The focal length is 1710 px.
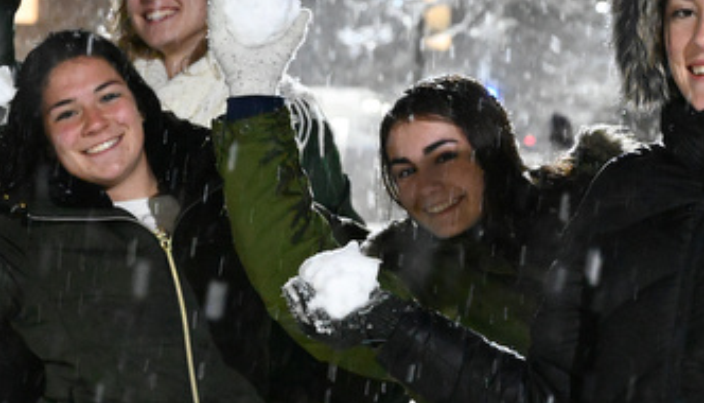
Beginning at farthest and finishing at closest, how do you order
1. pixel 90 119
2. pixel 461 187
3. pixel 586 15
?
pixel 586 15, pixel 461 187, pixel 90 119

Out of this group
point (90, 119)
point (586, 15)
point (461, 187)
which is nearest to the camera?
point (90, 119)

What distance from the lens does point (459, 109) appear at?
4.40m

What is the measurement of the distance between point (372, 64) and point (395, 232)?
2372 inches

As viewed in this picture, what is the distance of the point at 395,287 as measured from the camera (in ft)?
11.6

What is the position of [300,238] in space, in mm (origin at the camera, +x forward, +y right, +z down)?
(3341, -102, 72)

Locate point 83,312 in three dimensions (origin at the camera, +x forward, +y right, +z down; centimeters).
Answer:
(343, -54, 23)

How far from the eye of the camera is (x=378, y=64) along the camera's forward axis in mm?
64597

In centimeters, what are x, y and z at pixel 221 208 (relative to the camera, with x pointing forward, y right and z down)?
(362, -28, 2)

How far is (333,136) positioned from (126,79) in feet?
3.32

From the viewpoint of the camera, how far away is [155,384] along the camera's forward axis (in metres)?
3.39

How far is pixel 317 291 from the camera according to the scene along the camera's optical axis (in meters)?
3.03

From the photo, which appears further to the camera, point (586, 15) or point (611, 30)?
point (586, 15)

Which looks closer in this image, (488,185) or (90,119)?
(90,119)

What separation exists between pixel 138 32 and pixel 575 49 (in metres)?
47.4

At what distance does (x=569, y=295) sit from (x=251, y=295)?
0.79m

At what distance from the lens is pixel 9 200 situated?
11.9 ft

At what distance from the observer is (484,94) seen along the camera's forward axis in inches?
175

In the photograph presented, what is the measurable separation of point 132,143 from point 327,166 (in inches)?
38.3

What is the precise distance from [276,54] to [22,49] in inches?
1373

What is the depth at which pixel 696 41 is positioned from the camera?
10.2 feet

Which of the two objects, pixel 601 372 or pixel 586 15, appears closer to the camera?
pixel 601 372

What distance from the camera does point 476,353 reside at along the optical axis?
3.04 meters
